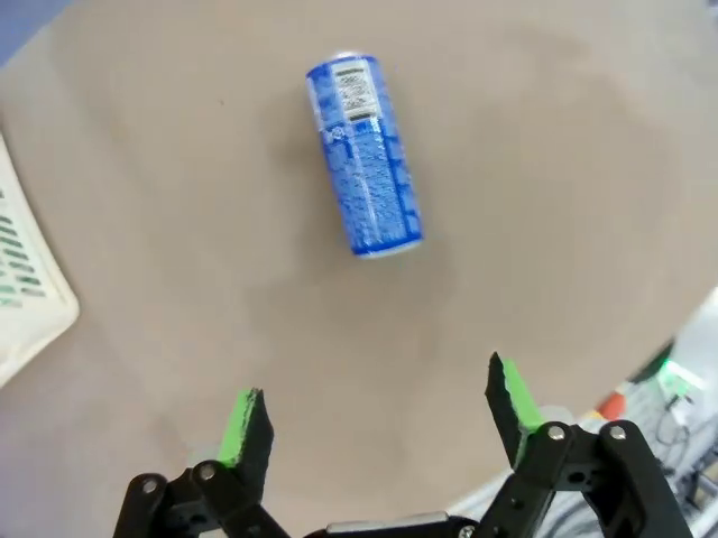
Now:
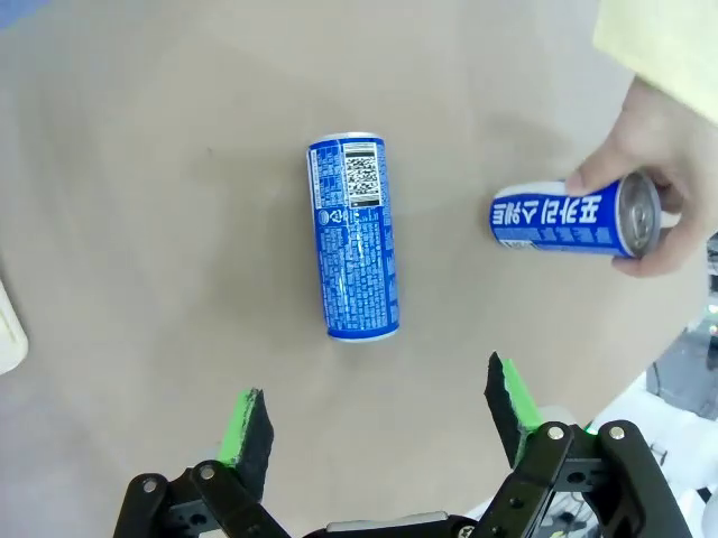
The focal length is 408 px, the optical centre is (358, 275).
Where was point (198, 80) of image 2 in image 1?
[200, 44]
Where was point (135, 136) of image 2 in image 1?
[152, 103]
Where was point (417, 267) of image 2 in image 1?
[440, 182]
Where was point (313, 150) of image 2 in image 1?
[309, 78]
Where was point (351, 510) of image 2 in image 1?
[406, 449]
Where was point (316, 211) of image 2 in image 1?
[320, 133]
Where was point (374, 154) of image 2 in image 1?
[364, 70]
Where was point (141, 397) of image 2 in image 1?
[185, 342]
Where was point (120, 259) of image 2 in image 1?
[152, 213]
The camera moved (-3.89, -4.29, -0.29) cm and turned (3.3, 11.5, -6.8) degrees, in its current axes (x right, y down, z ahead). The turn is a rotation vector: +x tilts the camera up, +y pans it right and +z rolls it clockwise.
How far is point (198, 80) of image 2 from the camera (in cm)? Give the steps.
Match in image 1: (200, 44)
Lens distortion: too large to triangulate
Depth by eye ≈ 24.9 cm
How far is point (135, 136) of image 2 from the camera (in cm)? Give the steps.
Match in image 1: (152, 103)
Lens distortion: too large to triangulate
Depth by eye ≈ 24.3 cm
